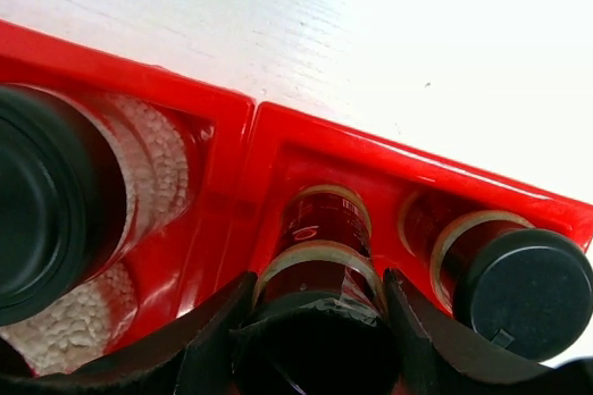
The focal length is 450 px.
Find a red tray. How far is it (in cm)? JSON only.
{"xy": [262, 156], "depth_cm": 13.8}
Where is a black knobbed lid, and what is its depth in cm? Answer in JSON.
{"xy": [48, 190], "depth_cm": 10.7}
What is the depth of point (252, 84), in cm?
21.0
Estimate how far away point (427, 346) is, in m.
0.082
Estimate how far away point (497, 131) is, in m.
0.219
